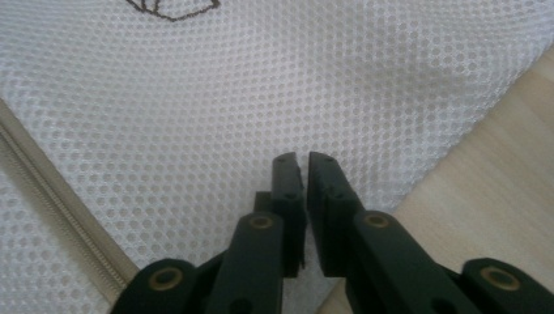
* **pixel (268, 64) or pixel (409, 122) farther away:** pixel (268, 64)
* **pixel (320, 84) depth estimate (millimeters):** 110
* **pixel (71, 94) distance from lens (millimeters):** 123
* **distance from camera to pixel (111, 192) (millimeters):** 105
